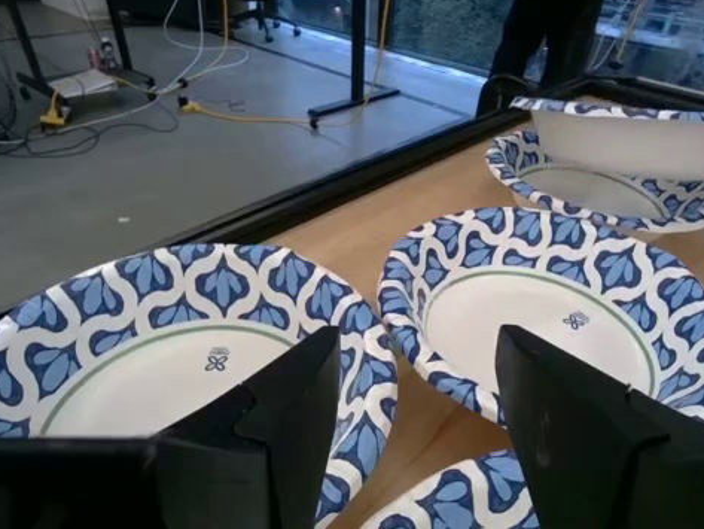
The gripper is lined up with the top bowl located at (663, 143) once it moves 0.171 metres to the right and 0.024 metres up.
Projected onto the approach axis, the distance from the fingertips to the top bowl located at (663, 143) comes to 0.217 metres.
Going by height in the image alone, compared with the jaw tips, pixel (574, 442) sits lower.
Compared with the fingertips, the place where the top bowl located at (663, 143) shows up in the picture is higher.
